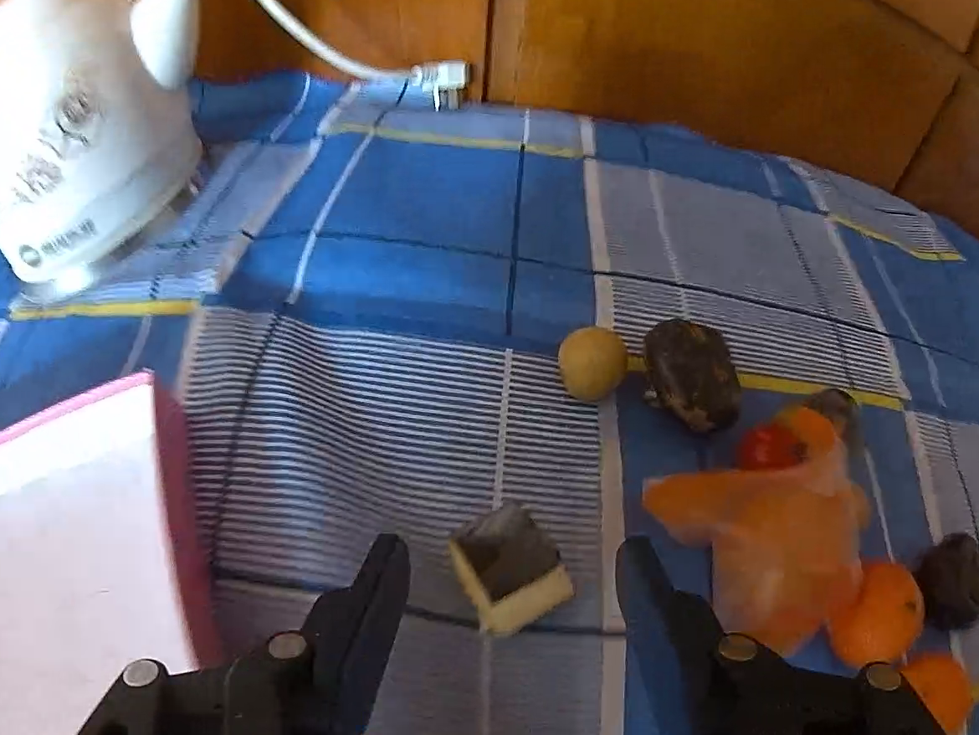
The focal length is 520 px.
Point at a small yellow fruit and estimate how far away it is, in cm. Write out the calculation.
Location: (592, 354)
Edges: (584, 327), (603, 396)
Size in pixels = sqrt((603 - 584)^2 + (396 - 327)^2) = 72 px
Physical size ≈ 2.7 cm
Depth = focal length * physical size / size in pixels = 520 * 2.7 / 72 = 19.5 cm
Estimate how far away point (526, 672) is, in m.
0.14
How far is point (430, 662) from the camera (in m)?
0.13
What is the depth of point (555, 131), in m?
0.30
